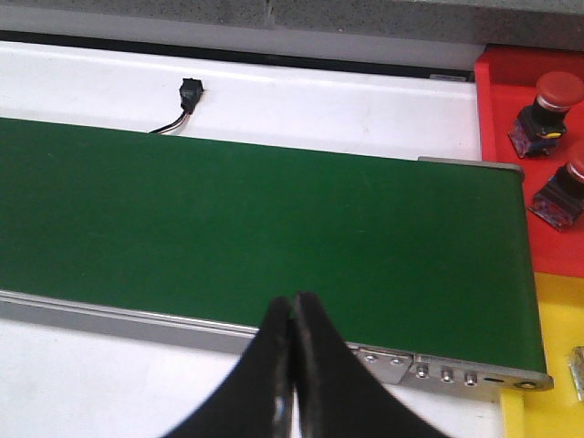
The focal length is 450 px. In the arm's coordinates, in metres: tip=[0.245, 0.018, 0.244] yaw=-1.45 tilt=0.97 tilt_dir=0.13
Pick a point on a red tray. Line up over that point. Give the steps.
Red tray: at (507, 72)
Where the gripper would land: (308, 436)
Offset right in the picture: about 0.215 m
Offset up in the picture: about 0.338 m
Picture right, in the arm's axes = (cos(yaw), sin(yaw)) = (cos(-1.45), sin(-1.45)) = (0.121, -0.993)
Picture up, in the arm's axes = (-sin(yaw), cos(yaw)) = (0.993, 0.121)
Move = offset right * picture right + offset up * picture up = 0.215 * (0.121, -0.993) + 0.338 * (0.993, 0.121) = (0.362, -0.173) m
Target = tip + move = (0.245, 0.018) + (0.362, -0.173) = (0.607, -0.155) m
Length of the move = sqrt(0.362^2 + (-0.173)^2) = 0.401 m
Lined up before moving (within 0.02 m)? 0.401 >= 0.02, so no
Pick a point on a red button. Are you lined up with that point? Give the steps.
Red button: at (560, 88)
Where the gripper would land: (308, 436)
Offset right in the picture: about 0.213 m
Offset up in the picture: about 0.247 m
Picture right, in the arm's axes = (cos(yaw), sin(yaw)) = (cos(-1.45), sin(-1.45)) = (0.121, -0.993)
Picture up, in the arm's axes = (-sin(yaw), cos(yaw)) = (0.993, 0.121)
Move = offset right * picture right + offset up * picture up = 0.213 * (0.121, -0.993) + 0.247 * (0.993, 0.121) = (0.271, -0.182) m
Target = tip + move = (0.245, 0.018) + (0.271, -0.182) = (0.516, -0.164) m
Length of the move = sqrt(0.271^2 + (-0.182)^2) = 0.326 m
Lined up (within 0.02 m)? 0.326 >= 0.02, so no
